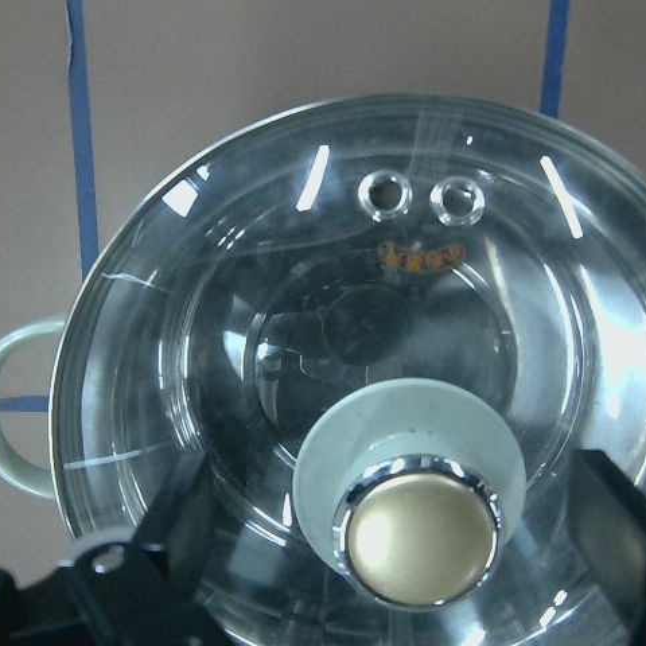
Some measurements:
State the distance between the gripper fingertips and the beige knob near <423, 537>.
0.017 meters.
